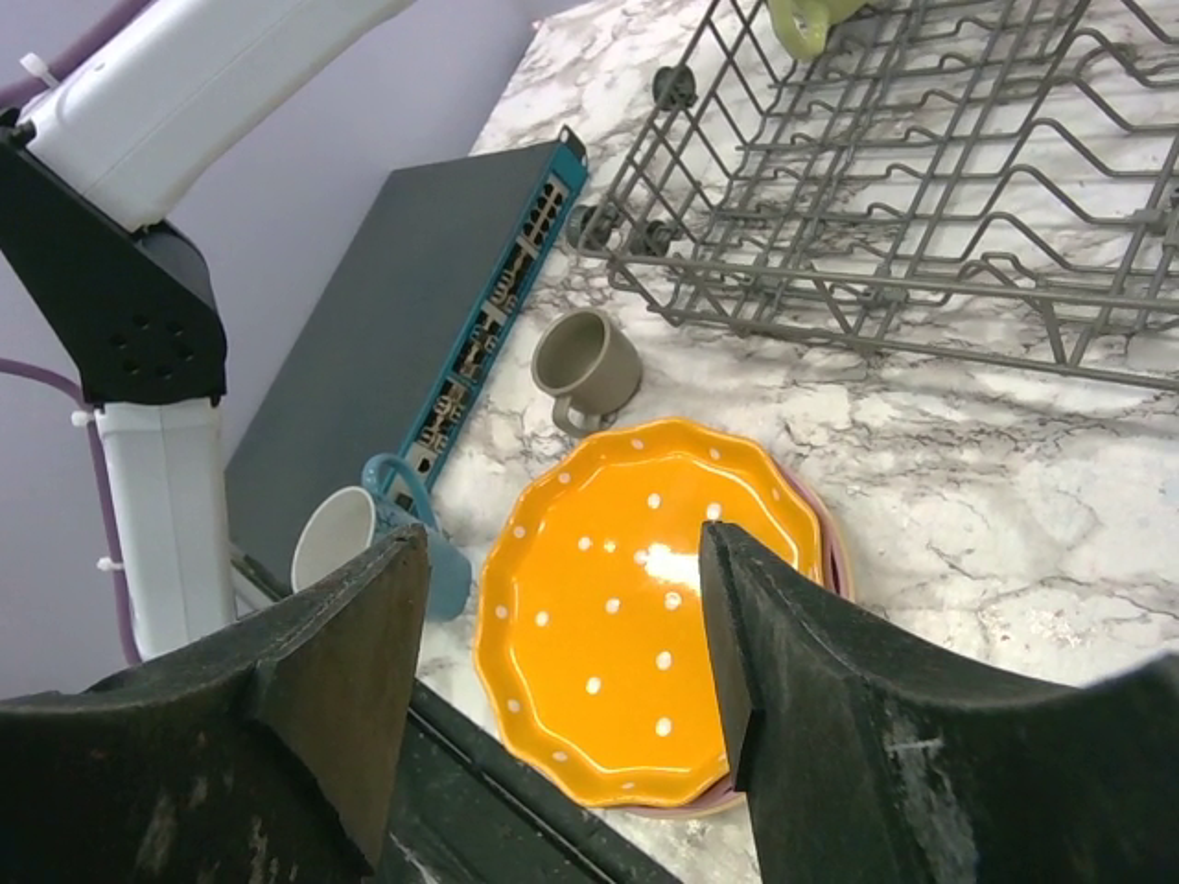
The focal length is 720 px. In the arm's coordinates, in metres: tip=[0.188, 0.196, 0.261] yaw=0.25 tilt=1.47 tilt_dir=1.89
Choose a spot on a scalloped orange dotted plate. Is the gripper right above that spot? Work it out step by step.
Scalloped orange dotted plate: at (592, 645)
Where the gripper would land: (909, 737)
Error right in the image ~ -0.137 m
Error up in the image ~ 0.055 m
Image right, in the arm's axes = (cos(yaw), sin(yaw)) = (cos(0.25), sin(0.25)) = (0.969, 0.247)
Image up, in the arm's axes = (-sin(yaw), cos(yaw)) = (-0.247, 0.969)
Move = error right * image right + error up * image up = -0.137 * (0.969, 0.247) + 0.055 * (-0.247, 0.969) = (-0.146, 0.019) m
Goal = tip + move = (0.188, 0.196) + (-0.146, 0.019) = (0.042, 0.215) m
Length of the move = sqrt((-0.146)**2 + 0.019**2) = 0.147 m
Lined up (within 0.02 m)? 0.147 >= 0.02, so no
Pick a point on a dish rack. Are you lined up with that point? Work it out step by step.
Dish rack: at (947, 188)
Where the gripper would land: (909, 737)
Error right in the image ~ 0.097 m
Error up in the image ~ 0.290 m
Image right, in the arm's axes = (cos(yaw), sin(yaw)) = (cos(0.25), sin(0.25)) = (0.969, 0.247)
Image up, in the arm's axes = (-sin(yaw), cos(yaw)) = (-0.247, 0.969)
Move = error right * image right + error up * image up = 0.097 * (0.969, 0.247) + 0.290 * (-0.247, 0.969) = (0.022, 0.305) m
Goal = tip + move = (0.188, 0.196) + (0.022, 0.305) = (0.210, 0.501) m
Length of the move = sqrt(0.022**2 + 0.305**2) = 0.306 m
Lined up (within 0.02 m)? 0.306 >= 0.02, so no
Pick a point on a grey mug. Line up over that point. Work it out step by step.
Grey mug: at (571, 348)
Where the gripper would land: (909, 737)
Error right in the image ~ -0.160 m
Error up in the image ~ 0.279 m
Image right, in the arm's axes = (cos(yaw), sin(yaw)) = (cos(0.25), sin(0.25)) = (0.969, 0.247)
Image up, in the arm's axes = (-sin(yaw), cos(yaw)) = (-0.247, 0.969)
Move = error right * image right + error up * image up = -0.160 * (0.969, 0.247) + 0.279 * (-0.247, 0.969) = (-0.224, 0.231) m
Goal = tip + move = (0.188, 0.196) + (-0.224, 0.231) = (-0.036, 0.427) m
Length of the move = sqrt((-0.224)**2 + 0.231**2) = 0.322 m
Lined up before the move (within 0.02 m)? 0.322 >= 0.02, so no
